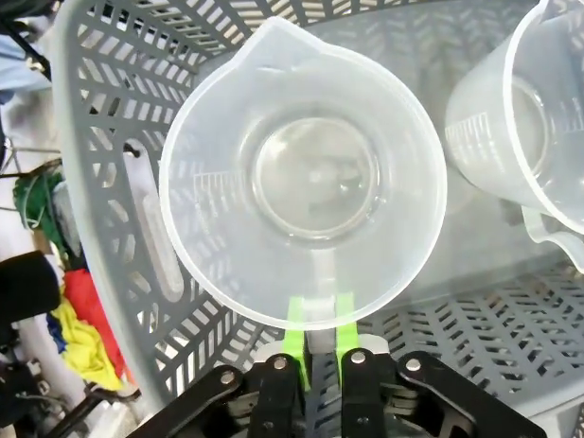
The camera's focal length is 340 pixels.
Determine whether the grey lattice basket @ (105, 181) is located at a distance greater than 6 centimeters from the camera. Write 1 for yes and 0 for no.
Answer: 1
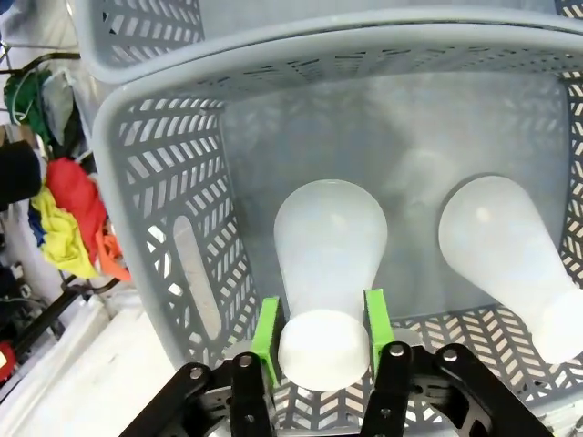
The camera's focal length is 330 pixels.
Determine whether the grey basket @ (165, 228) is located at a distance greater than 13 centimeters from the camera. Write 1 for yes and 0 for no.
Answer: 1
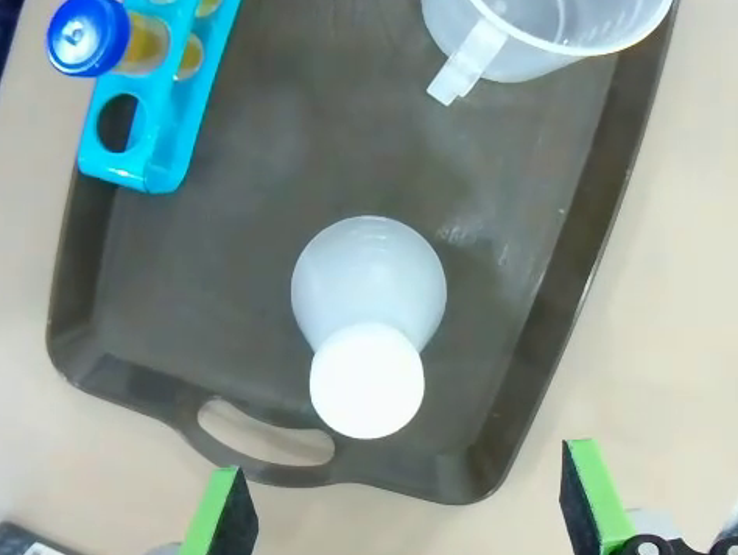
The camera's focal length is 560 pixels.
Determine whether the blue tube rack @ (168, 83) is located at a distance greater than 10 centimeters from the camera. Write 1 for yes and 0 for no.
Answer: 1
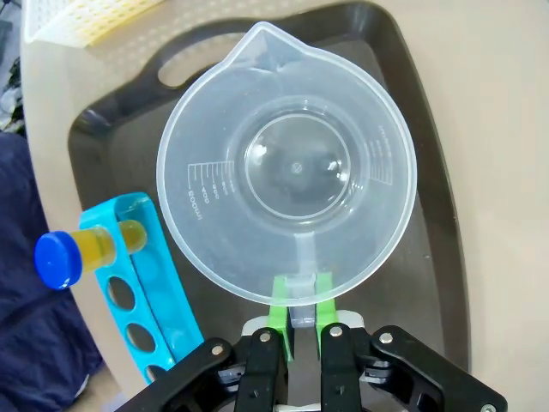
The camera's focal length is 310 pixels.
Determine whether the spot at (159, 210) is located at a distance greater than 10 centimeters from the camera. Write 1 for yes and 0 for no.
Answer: 1
